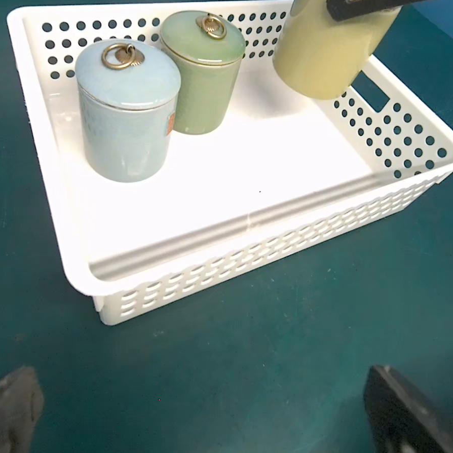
Which half of the photo could be discarded by mistake without losing the pale blue tea canister near (126, 75), left or right?
Answer:
Right
From the camera's view, can you rule out the pale blue tea canister near (126, 75) being to the right of the green canister near (201, 39)?
Answer:
Yes
